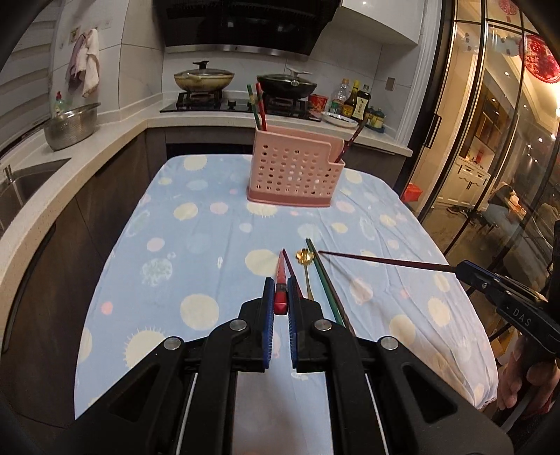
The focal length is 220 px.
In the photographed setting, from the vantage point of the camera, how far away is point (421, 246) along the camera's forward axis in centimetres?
42.3

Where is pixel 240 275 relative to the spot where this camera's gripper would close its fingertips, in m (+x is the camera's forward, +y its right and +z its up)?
(0.160, -0.055, -0.033)

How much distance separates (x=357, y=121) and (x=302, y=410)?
135.7 centimetres

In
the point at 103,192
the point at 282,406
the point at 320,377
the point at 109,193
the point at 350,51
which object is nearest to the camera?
the point at 282,406

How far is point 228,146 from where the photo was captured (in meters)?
0.85

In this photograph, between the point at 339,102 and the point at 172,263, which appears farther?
the point at 339,102

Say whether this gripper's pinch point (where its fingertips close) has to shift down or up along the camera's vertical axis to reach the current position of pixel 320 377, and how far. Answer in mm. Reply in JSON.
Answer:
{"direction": "down", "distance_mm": 136}

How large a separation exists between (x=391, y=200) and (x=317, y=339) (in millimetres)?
607

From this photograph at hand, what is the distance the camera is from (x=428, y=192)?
2.01 m

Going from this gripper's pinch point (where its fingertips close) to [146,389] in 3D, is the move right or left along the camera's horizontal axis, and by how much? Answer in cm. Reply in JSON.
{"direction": "left", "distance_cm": 4.1}

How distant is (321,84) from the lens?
1.21m

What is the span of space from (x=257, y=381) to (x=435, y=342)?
277 mm

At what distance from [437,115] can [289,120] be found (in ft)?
2.78

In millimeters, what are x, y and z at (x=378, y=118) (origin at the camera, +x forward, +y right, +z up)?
(1105, 605, 665)

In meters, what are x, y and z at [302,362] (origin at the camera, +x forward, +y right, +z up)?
(0.061, 0.007, -0.045)

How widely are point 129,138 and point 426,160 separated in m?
2.45

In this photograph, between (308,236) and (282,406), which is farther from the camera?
(308,236)

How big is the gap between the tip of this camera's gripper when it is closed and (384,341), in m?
0.08

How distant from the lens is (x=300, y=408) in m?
0.17

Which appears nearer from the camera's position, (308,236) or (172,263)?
(172,263)

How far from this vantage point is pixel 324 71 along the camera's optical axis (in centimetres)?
114.7

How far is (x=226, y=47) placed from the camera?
2.998 ft

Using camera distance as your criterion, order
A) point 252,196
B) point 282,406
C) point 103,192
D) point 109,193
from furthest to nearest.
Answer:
point 109,193 → point 103,192 → point 252,196 → point 282,406

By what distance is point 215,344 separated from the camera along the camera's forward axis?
0.06 meters

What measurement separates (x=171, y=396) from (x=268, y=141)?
372 millimetres

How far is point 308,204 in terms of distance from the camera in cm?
45.5

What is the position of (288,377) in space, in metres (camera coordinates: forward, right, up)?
(0.195, 0.009, -0.165)
